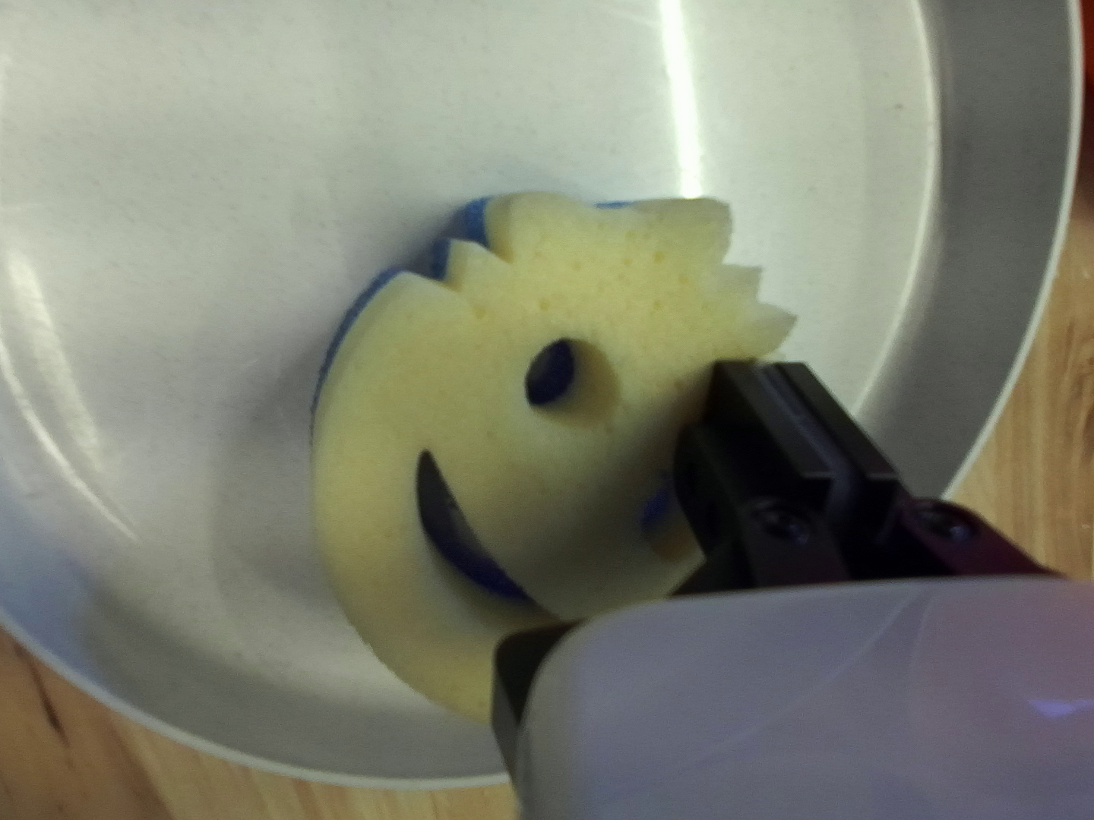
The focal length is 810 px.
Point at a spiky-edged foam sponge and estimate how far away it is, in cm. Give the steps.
Position in the image: (402, 396)
Opposite edges: (327, 567), (760, 274)
Span in the image = √((760 - 327)² + (567 - 274)²) = 523 px
Actual span ≈ 9.4 cm
Distance from the camera = focal length · actual span / span in the image = 810 · 9.4 / 523 = 14.6 cm
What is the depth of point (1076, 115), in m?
0.176
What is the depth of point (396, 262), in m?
0.173
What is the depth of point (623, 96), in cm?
17.5
